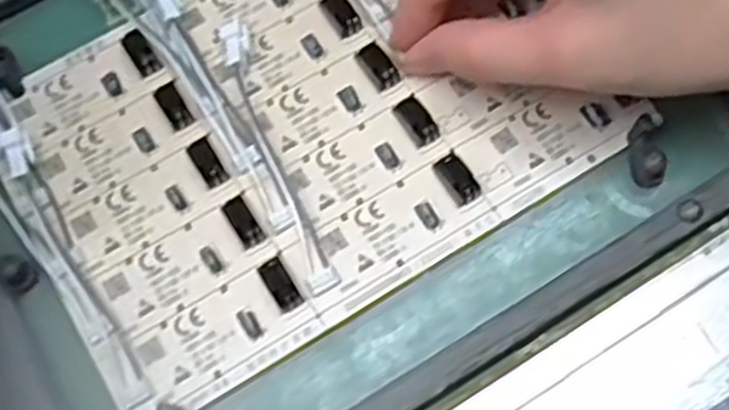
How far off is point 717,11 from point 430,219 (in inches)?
4.08

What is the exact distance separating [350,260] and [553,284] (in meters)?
0.063

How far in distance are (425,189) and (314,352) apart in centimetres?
6.3

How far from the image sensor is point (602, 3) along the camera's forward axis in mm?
240

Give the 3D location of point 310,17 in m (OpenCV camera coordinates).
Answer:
(-0.019, -0.065, 0.309)

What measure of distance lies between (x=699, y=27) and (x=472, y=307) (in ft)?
0.343

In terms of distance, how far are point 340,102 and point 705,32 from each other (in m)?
0.117

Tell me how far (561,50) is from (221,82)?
116mm

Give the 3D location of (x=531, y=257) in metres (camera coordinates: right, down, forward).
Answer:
(0.053, 0.016, 0.279)

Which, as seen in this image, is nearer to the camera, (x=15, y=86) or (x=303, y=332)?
(x=303, y=332)

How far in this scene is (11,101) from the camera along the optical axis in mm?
303

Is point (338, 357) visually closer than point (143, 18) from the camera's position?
Yes

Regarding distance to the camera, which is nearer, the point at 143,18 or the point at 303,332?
the point at 303,332

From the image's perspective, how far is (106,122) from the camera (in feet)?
0.984

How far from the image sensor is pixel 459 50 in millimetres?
276

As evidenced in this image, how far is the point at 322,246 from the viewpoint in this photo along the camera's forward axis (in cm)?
28.2

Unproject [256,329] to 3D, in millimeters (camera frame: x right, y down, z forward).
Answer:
(-33, 38, 274)

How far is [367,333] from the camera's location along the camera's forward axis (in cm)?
27.3

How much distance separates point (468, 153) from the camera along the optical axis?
0.290m

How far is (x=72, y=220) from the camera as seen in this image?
28.8cm

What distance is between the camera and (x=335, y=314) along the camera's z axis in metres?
0.275
